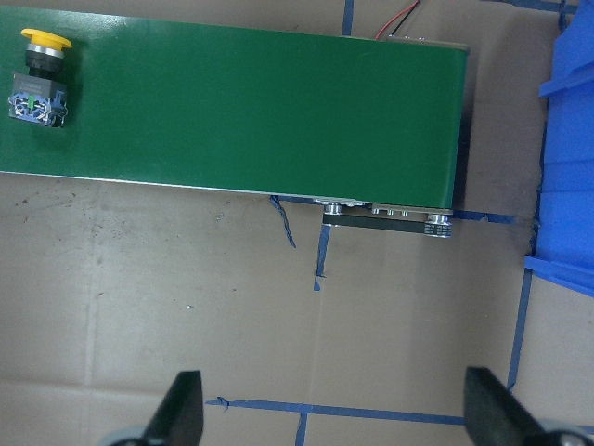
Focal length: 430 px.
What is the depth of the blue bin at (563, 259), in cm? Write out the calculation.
Actual span ≈ 26.1 cm
Edge pixels: (559, 37), (559, 283)
Apparent span = 283 − 37 = 246 px
Depth = focal length × actual span / apparent span = 430 × 26.1 / 246 = 45.6 cm
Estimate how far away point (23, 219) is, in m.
0.470
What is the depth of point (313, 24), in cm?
46.6
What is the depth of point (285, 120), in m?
0.404
